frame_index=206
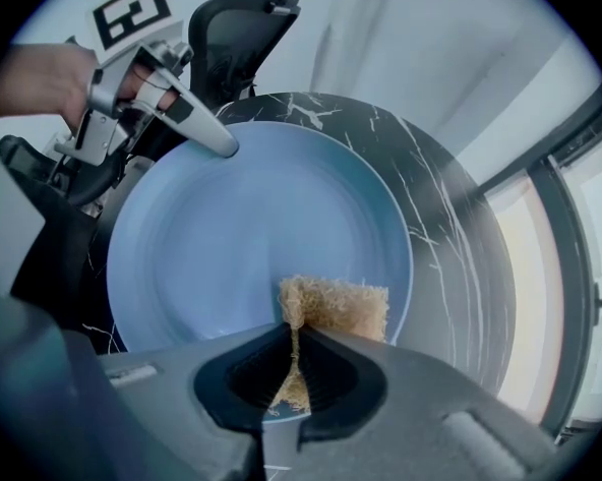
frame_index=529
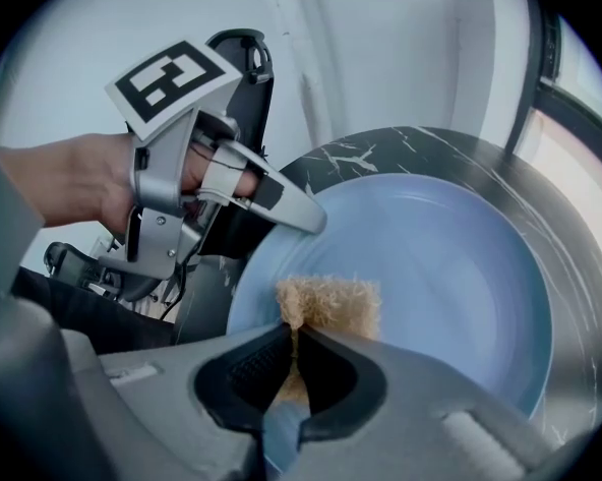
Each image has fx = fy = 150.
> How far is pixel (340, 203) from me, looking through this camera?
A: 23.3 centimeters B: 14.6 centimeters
B
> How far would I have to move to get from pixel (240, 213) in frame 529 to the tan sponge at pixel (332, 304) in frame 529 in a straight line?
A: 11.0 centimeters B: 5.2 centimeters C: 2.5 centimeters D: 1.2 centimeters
A
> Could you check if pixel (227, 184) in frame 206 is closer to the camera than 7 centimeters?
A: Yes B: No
B
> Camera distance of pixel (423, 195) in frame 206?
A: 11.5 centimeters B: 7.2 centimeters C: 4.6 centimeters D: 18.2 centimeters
D
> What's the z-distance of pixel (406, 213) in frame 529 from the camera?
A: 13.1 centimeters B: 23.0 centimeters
A
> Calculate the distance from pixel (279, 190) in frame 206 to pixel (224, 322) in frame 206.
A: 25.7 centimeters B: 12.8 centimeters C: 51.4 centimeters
B
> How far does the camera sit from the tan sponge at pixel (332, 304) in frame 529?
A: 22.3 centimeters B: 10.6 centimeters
B
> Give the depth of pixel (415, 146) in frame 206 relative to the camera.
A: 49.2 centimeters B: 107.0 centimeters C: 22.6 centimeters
C
